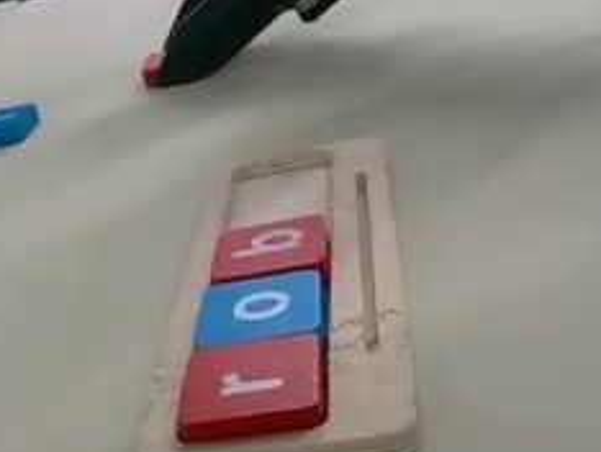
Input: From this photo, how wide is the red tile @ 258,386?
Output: ~0.030 m.
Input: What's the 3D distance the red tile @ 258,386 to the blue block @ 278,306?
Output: ~0.032 m.
